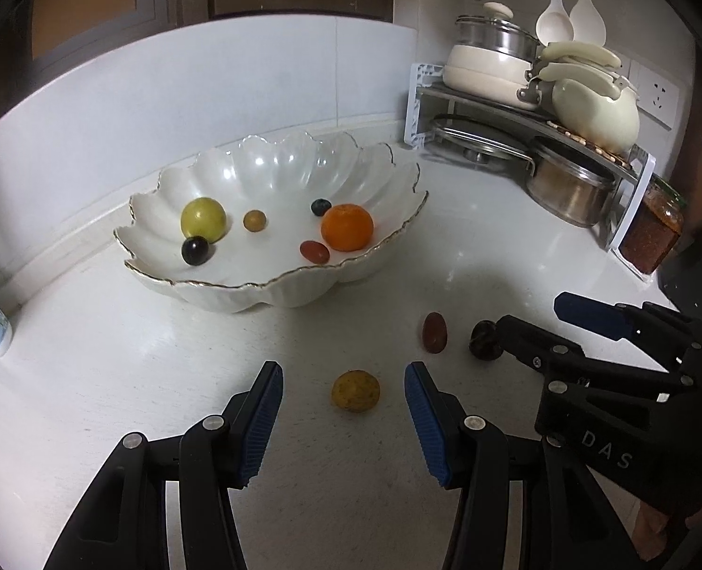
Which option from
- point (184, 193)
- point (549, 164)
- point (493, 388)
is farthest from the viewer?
point (549, 164)

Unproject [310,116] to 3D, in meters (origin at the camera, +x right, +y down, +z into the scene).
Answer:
(-0.061, -0.265, 0.395)

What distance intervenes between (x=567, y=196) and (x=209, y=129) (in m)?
0.514

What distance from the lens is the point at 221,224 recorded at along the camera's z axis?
260mm

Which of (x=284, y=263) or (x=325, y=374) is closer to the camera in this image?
(x=325, y=374)

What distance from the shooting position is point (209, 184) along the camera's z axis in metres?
0.303

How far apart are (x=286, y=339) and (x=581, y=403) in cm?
18.2

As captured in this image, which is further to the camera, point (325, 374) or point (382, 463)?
point (325, 374)

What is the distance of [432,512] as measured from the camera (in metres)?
0.119

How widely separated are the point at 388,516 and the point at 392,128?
0.565 metres

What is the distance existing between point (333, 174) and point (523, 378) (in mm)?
289

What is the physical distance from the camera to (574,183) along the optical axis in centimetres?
30.6

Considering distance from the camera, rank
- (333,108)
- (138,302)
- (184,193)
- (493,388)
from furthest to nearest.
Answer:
(333,108), (184,193), (138,302), (493,388)

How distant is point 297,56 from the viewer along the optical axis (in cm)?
31.2

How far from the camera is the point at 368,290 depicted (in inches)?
9.32

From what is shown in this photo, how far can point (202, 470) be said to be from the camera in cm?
5.3

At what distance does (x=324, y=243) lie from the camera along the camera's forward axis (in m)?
0.264

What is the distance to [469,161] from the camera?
47.9cm

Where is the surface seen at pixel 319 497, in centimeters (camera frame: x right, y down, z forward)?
(-1.6, 11.6, 12.6)

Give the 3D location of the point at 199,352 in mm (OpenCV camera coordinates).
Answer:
(-112, 49, 189)

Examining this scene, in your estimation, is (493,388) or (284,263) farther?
(284,263)

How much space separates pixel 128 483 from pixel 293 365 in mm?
145

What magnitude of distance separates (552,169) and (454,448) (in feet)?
1.410
